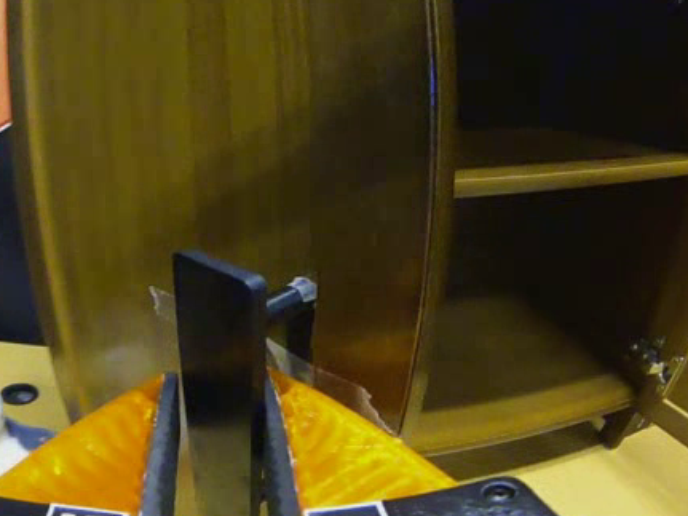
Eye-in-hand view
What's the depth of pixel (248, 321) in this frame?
0.118 meters.
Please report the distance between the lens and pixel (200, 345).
Roughly 0.130 meters.
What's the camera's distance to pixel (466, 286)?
Roughly 0.733 meters.
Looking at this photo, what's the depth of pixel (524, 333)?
The camera is 0.625 meters from pixel (524, 333).
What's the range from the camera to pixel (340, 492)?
Roughly 0.090 meters.
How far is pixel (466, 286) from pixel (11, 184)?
About 0.683 meters.
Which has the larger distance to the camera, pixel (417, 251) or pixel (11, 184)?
I think pixel (11, 184).
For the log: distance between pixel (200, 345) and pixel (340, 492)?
0.061 meters or so.
